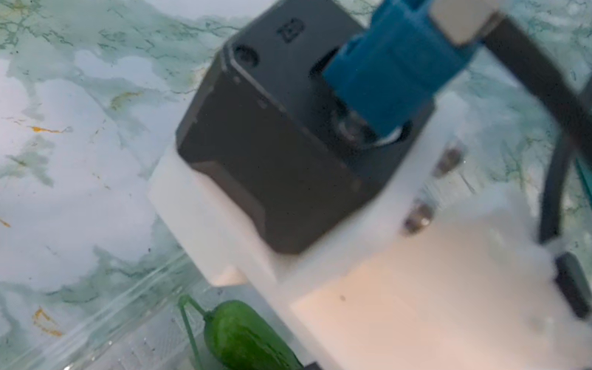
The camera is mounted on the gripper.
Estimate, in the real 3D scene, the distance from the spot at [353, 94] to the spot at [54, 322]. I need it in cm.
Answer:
13.6 cm
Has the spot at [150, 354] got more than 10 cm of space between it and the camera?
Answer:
Yes
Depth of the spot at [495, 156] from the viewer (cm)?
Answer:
34.0 cm
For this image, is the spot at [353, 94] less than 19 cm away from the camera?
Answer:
Yes
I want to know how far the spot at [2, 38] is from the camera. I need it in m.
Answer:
0.188 m
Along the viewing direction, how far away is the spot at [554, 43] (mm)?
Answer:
425 mm
